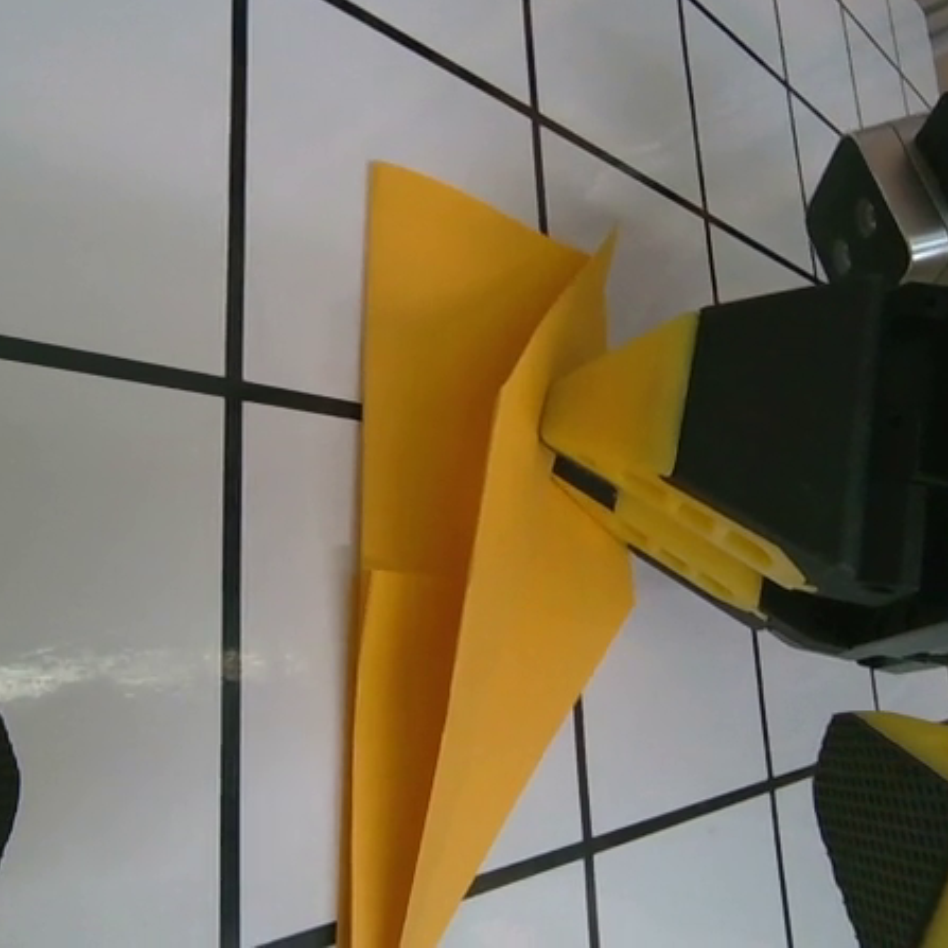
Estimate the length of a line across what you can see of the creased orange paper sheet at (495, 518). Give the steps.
True span ≈ 15.8 cm
Edges: (482, 862), (507, 218)
Span in the image = √((507 - 482)² + (862 - 218)²) = 644 px
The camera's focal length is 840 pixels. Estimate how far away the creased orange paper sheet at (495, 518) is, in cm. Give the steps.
Distance from the camera = focal length × true span / span in the image = 840 × 15.8 / 644 = 20.6 cm
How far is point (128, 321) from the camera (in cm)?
14.8
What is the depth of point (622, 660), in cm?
22.8
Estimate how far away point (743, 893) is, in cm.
24.8
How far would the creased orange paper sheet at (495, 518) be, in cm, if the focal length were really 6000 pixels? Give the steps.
Distance from the camera = focal length × true span / span in the image = 6000 × 15.8 / 644 = 147.2 cm
